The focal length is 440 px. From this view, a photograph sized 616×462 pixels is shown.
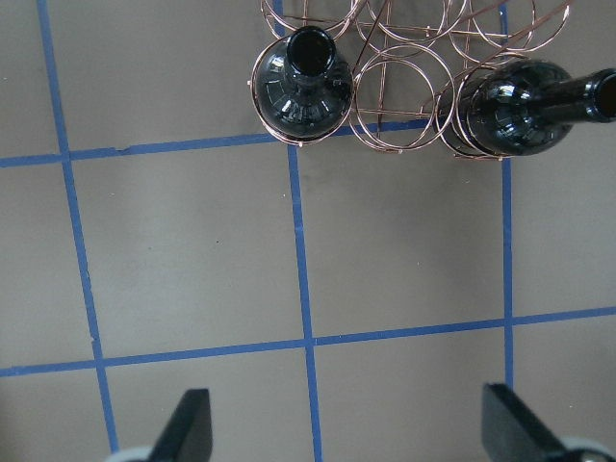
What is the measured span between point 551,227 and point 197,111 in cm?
41.9

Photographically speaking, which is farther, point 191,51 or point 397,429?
point 397,429

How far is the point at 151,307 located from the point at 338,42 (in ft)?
1.178

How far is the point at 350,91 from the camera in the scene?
12.96 inches

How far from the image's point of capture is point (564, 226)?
513 millimetres

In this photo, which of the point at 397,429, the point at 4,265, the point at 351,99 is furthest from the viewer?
the point at 397,429

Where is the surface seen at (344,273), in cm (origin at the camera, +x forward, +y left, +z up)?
(51.2, -3.5, -5.3)

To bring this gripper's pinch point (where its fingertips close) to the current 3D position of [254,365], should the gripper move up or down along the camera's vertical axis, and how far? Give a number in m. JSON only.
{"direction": "down", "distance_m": 0.102}

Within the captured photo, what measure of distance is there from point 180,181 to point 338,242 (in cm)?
18.8

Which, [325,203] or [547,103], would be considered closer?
[547,103]

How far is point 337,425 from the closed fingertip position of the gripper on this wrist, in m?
0.424

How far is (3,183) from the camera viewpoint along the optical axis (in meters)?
0.481

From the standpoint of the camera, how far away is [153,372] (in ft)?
1.714

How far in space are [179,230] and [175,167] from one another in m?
0.069

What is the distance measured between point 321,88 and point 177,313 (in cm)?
33.0

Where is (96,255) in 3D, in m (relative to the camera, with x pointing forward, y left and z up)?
(0.497, 0.243, -0.031)

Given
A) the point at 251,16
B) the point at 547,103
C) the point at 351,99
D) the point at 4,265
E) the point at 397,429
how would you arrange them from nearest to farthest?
the point at 547,103 → the point at 351,99 → the point at 251,16 → the point at 4,265 → the point at 397,429

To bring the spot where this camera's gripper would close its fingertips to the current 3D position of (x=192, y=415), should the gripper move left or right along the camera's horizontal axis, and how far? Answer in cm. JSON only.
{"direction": "left", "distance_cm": 4.5}

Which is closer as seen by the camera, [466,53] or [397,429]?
[466,53]

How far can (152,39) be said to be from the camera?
46.4cm

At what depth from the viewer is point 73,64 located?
18.28 inches

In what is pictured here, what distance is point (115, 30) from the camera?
1.511 feet

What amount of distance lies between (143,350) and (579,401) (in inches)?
21.04

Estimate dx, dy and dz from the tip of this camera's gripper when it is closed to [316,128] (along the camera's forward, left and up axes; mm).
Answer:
(168, 9, 133)

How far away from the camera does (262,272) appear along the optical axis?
508 mm

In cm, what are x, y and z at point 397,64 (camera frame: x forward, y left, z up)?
(47.8, -8.9, 17.6)

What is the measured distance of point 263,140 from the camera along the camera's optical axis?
1.589ft
